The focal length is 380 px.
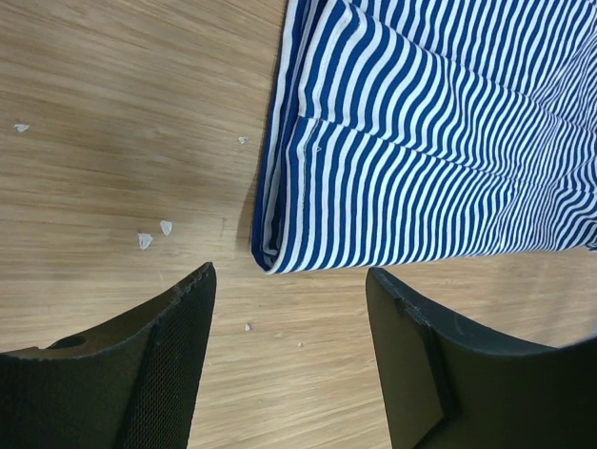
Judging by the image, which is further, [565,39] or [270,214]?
[565,39]

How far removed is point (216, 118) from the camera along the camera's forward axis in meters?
0.161

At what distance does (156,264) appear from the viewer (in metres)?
0.167

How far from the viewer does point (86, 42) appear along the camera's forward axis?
0.128m

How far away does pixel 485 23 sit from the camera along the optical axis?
0.231 m

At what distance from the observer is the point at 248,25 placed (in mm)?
155

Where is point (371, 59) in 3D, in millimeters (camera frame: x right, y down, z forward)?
(37, -84, 190)

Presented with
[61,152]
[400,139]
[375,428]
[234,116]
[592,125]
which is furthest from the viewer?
[592,125]

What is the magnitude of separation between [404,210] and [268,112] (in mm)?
112

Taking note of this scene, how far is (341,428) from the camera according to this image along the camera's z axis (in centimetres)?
29.6

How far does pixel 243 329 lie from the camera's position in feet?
0.678

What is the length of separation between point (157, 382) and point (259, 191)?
11.2 cm

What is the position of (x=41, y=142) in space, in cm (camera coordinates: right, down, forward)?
(-9.0, -2.9, 13.0)

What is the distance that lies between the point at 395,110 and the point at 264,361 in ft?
0.544

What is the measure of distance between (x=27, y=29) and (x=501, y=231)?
33.7 cm

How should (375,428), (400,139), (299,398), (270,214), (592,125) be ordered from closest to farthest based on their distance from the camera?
(270,214)
(400,139)
(299,398)
(375,428)
(592,125)

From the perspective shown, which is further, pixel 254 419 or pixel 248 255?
pixel 254 419

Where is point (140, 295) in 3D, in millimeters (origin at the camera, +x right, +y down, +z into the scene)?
(-71, 32, 167)

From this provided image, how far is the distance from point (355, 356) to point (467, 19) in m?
0.233

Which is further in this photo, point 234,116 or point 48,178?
point 234,116

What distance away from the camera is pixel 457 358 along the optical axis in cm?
6.7

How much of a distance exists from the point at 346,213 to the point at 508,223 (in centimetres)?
19.7

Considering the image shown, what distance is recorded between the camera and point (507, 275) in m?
0.372
